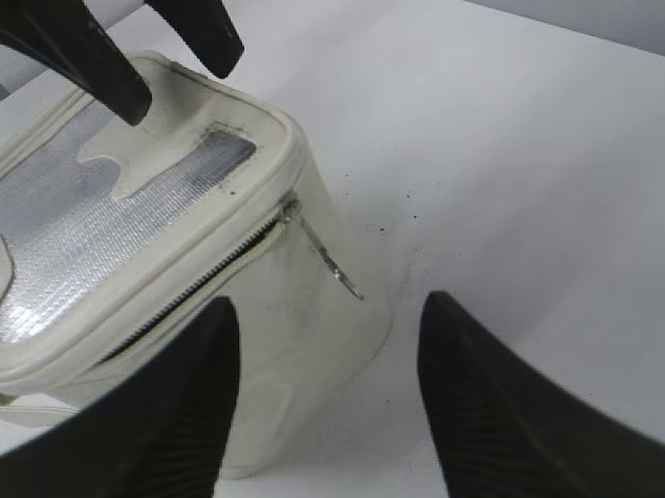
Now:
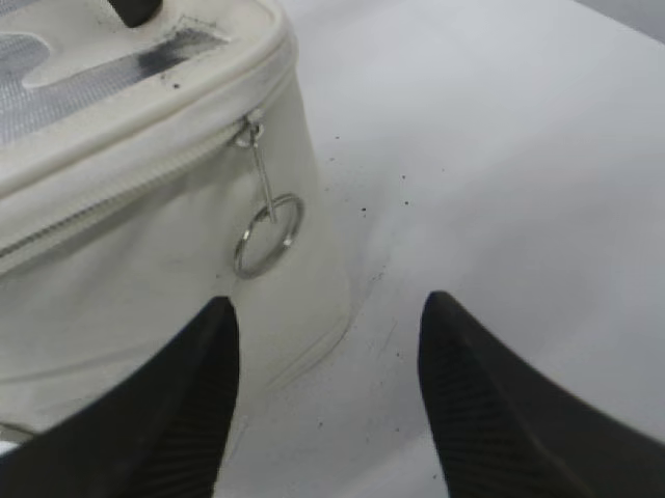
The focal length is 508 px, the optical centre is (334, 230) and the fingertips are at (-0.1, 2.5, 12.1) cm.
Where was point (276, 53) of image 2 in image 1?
[292, 153]
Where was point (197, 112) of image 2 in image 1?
[250, 205]
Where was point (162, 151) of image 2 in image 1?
[234, 237]
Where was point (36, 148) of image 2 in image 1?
[154, 254]
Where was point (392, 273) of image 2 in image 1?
[415, 275]
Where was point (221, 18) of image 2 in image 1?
[246, 125]
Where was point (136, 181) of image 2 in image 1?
[220, 259]
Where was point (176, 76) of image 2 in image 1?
[230, 185]
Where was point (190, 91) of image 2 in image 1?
[243, 195]
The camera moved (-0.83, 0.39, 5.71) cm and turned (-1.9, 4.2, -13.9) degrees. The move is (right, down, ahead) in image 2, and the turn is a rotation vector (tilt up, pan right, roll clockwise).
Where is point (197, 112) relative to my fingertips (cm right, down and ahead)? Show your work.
Match in image 1: (250, 205)
Lens distortion: small
Corrected for the turn = (250, 205) rotated by (1.9, -4.2, 13.9) degrees = (222, 163)
Parallax in y = 163 − 112 = 51 px
Pixels from centre = 163 − 230 = -67 px
Depth = (focal length × move down − pixels from centre × move ahead) ÷ parallax = (508 × 0.39 − (-67) × 5.71) ÷ 51 = (198.12 − (-382.57)) ÷ 51 = 580.69 ÷ 51 = 11.4 cm
Right of the camera = (x − centre x) × depth ÷ focal length = (197 − 334) × 11.4 ÷ 508 = -3.1 cm
Down from the camera = (y − centre y) × depth ÷ focal length = (112 − 230) × 11.4 ÷ 508 = -2.6 cm
From the fingertips = (right, down, depth) − fingertips = (-3.1, -2.6, 11.4) − (-0.1, 2.5, 12.1) = (-3.0, -5.1, -0.7) cm
Between the fingers? no
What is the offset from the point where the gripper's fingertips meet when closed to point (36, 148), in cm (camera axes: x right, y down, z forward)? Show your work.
Match in image 1: (154, 254)
Lens distortion: small
Corrected for the turn = (154, 254) rotated by (1.9, -4.2, 13.9) degrees = (113, 188)
Parallax in x = 113 − 36 = 77 px
Pixels from centre = 113 − 334 = -221 px
Depth = (focal length × move right − pixels from centre × move ahead) ÷ parallax = (508 × (-0.83) − (-221) × 5.71) ÷ 77 = (-421.64 − (-1261.91)) ÷ 77 = 840.27 ÷ 77 = 10.9 cm
Right of the camera = (x − centre x) × depth ÷ focal length = (36 − 334) × 10.9 ÷ 508 = -6.4 cm
Down from the camera = (y − centre y) × depth ÷ focal length = (148 − 230) × 10.9 ÷ 508 = -1.8 cm
From the fingertips = (right, down, depth) − fingertips = (-6.4, -1.8, 10.9) − (-0.1, 2.5, 12.1) = (-6.3, -4.3, -1.2) cm
Between the fingers? no
